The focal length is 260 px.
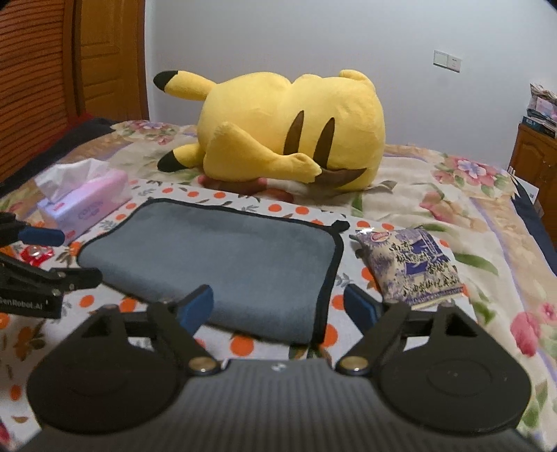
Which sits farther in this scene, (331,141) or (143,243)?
(331,141)

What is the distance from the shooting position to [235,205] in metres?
0.405

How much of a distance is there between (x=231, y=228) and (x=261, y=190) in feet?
0.551

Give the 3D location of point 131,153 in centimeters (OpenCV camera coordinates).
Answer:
(-43.0, -21.9, 63.6)

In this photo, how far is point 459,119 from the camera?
114.3 cm

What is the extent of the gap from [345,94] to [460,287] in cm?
35.9

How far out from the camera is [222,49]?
1.302 m

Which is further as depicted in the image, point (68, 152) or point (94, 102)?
point (94, 102)

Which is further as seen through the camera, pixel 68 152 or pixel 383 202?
pixel 68 152

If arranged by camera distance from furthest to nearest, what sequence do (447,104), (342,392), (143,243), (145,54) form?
(145,54) → (447,104) → (143,243) → (342,392)

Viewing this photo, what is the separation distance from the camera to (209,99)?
18.24 inches

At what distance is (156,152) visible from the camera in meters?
0.661

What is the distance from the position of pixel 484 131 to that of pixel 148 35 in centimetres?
235.1

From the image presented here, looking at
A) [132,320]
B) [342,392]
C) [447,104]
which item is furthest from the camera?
[447,104]

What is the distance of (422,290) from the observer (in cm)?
24.9

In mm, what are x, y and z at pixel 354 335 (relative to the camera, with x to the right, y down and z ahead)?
(70, 100, 222)

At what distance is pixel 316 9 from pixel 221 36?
1.999 ft

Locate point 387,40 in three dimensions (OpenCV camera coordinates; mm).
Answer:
(589, -1031, 1045)

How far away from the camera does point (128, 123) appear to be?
80.3cm

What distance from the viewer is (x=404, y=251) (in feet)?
0.899

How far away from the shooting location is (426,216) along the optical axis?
1.428 ft

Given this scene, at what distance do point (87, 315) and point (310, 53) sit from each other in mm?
1528

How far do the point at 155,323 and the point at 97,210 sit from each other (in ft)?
1.202
